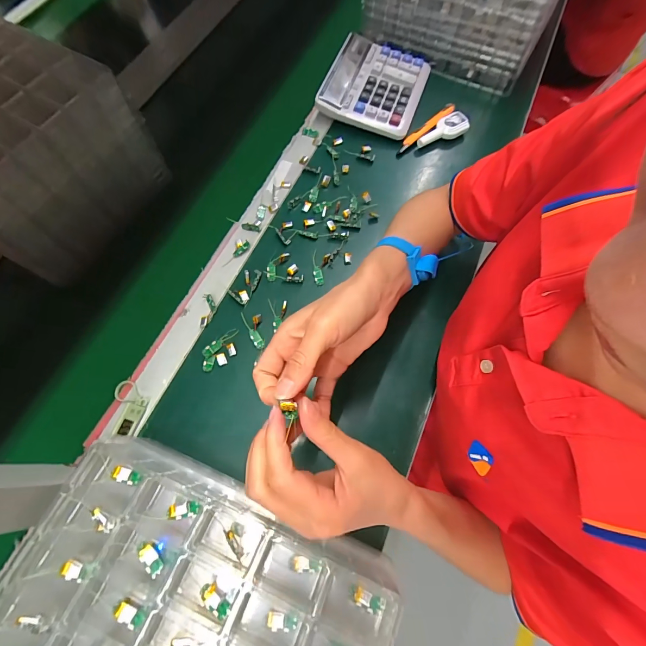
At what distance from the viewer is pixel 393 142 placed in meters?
0.54

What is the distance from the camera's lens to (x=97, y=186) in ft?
1.46

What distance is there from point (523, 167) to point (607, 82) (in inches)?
41.79

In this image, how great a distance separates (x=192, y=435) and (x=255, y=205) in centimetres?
33.9

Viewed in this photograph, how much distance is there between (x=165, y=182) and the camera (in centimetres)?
55.9

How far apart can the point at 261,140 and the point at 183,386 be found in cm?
80.5

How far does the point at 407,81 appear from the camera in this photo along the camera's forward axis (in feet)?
1.85

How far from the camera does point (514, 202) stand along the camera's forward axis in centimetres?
31.3

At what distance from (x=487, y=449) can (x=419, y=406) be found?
4.98 inches

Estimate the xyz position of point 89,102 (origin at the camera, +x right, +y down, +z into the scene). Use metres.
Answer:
(-0.282, -0.263, 0.407)

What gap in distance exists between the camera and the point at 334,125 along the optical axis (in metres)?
0.56

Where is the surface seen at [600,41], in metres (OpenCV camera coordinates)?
(0.702, -0.709, 0.867)

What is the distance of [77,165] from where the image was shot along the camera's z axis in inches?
16.15

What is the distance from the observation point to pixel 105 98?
16.52 inches

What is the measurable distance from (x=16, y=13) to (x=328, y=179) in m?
0.85

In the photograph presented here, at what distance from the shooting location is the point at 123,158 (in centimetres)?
47.2

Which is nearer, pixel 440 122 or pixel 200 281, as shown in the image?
pixel 200 281

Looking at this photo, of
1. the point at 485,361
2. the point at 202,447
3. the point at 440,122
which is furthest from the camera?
the point at 440,122

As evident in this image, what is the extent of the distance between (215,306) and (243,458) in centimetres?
19.7

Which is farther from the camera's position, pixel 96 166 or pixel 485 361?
pixel 96 166

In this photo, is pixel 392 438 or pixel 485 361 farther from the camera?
pixel 392 438

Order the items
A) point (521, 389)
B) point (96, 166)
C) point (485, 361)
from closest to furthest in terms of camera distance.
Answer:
point (521, 389), point (485, 361), point (96, 166)

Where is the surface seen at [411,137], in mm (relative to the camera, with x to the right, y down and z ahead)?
(140, -292, 538)
